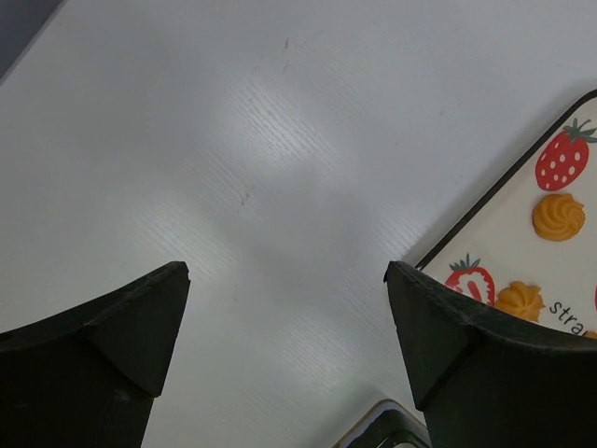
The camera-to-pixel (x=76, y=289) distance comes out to 31.9 cm.
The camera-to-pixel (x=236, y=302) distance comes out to 32.2 cm.
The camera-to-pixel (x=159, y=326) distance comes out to 12.2 cm.
